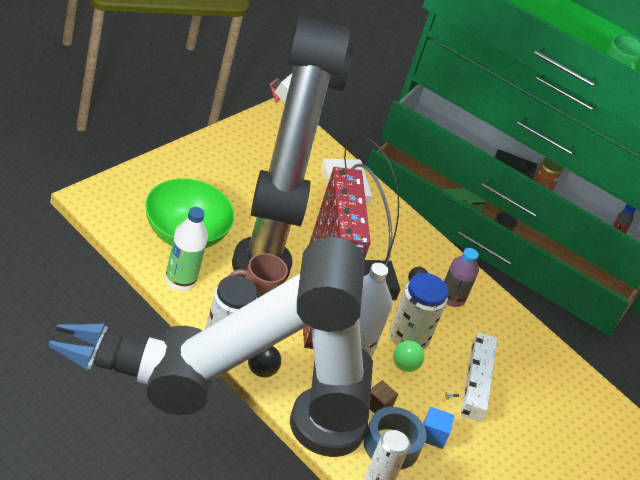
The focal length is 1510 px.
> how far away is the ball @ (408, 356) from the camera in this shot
Close to 2.88 metres.
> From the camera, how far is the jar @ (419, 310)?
Somewhere near 2.88 metres.
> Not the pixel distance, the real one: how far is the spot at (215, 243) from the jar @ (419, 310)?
They're about 0.43 metres apart.
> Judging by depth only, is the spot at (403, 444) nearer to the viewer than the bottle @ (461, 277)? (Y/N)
Y
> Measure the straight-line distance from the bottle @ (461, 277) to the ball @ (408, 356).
That's roughly 0.23 metres.
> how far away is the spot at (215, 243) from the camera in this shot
It's 2.99 metres away.
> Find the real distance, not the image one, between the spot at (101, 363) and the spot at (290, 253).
Somewhere around 0.54 metres.
